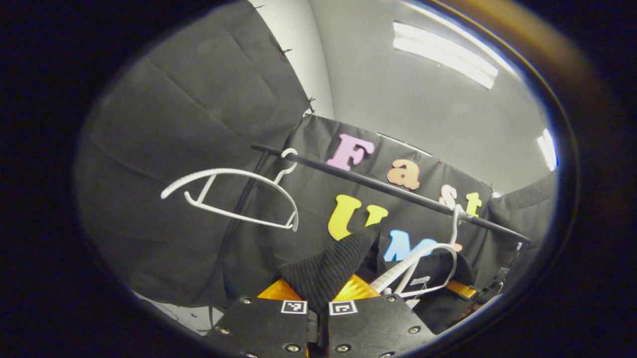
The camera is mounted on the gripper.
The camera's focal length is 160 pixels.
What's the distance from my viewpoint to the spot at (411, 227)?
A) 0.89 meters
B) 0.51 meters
A) 0.89 meters
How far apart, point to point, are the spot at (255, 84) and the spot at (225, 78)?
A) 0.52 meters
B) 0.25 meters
B) 0.25 meters
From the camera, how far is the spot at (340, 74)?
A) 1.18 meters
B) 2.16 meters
B) 2.16 meters
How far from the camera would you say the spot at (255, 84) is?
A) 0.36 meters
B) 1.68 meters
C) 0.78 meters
C) 0.78 meters
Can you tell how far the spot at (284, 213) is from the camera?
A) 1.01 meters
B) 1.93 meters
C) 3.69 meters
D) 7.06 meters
A) 1.01 meters
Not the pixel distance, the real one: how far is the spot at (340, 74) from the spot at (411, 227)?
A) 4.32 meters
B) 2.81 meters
B) 2.81 meters
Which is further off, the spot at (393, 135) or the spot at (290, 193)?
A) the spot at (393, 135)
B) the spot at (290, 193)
A) the spot at (393, 135)
